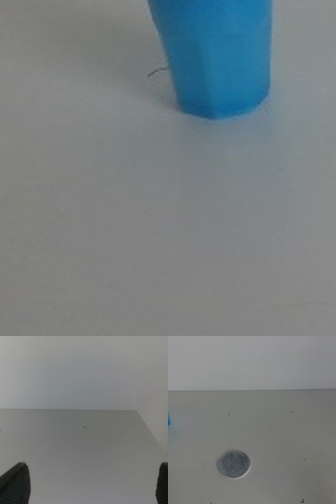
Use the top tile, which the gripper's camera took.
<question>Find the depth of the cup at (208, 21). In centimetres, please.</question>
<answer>41.3 cm</answer>
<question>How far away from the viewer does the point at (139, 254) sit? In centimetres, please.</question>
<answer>37.3 cm</answer>
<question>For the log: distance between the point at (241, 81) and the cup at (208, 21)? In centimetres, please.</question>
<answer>4.3 cm</answer>
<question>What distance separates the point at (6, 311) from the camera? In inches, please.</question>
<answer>14.1 in</answer>
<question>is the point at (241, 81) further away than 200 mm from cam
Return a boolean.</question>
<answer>true</answer>
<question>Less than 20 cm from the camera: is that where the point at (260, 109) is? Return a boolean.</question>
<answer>false</answer>
